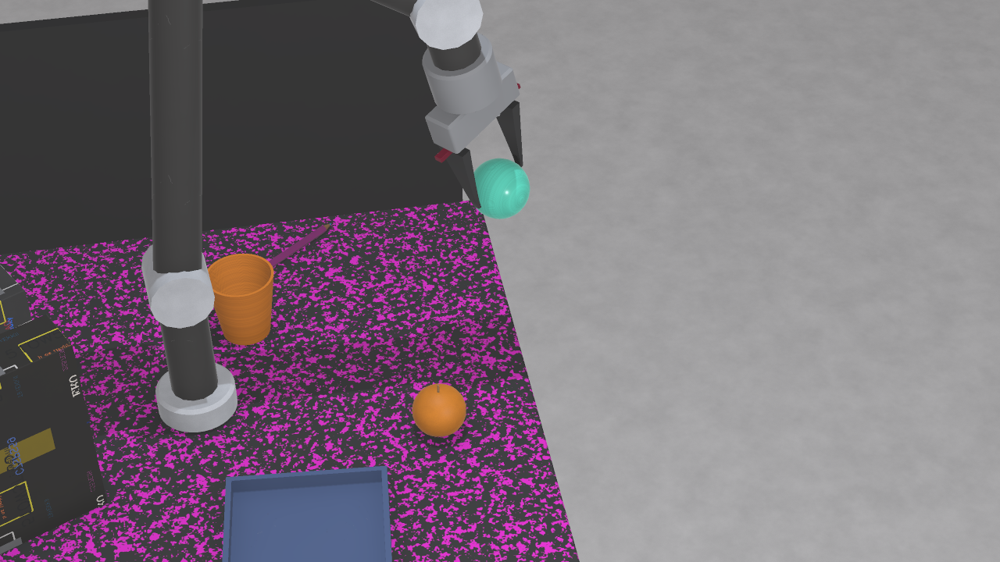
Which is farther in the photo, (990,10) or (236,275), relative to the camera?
(990,10)

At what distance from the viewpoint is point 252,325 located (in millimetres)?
2072

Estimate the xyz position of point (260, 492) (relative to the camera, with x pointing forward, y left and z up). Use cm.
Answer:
(190.5, 25.7, -22.7)

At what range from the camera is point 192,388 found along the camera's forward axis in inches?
77.09

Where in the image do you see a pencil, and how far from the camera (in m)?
[299,245], 2.226 m

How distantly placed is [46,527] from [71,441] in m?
0.11

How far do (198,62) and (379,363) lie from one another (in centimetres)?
49.0

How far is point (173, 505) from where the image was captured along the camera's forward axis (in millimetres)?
1895

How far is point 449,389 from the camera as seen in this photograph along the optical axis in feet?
6.40

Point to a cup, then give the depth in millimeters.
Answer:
[243,297], 2031 millimeters

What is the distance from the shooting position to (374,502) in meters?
1.89

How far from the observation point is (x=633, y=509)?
9.349 feet

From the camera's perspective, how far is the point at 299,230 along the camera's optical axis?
2.26 m

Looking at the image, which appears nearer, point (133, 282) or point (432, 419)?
point (432, 419)

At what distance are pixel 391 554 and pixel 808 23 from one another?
247.5 centimetres

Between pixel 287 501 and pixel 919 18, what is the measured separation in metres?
2.55

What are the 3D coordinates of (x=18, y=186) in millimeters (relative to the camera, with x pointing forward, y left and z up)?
(2450, 665, 131)

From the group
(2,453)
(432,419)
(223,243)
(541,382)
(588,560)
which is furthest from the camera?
(541,382)

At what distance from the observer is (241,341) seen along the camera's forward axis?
6.851ft
